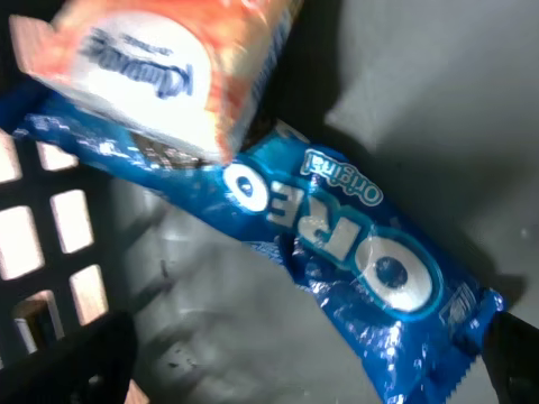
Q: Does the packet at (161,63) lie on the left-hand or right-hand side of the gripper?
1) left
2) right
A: 1)
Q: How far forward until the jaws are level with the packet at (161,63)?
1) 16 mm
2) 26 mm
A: 2)
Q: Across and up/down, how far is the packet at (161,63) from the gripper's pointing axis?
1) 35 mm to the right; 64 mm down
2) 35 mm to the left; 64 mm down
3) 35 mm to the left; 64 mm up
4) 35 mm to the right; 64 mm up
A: 3)
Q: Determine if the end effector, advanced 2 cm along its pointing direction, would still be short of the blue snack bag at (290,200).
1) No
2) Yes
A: 2)
